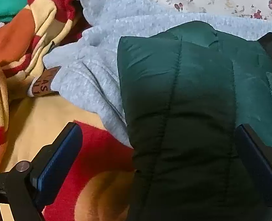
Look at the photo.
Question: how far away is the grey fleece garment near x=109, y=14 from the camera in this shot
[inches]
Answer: Estimated at 10.0 in.

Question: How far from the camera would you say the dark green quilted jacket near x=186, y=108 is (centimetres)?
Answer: The dark green quilted jacket near x=186, y=108 sits about 13.7 cm away.

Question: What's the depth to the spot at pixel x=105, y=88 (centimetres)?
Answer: Somewhere near 20.3 cm.

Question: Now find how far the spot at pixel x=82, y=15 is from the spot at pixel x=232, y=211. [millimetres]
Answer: About 307 mm.

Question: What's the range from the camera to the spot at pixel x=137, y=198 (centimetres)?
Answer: 12.8 cm or so.

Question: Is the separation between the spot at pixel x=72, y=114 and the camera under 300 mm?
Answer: Yes

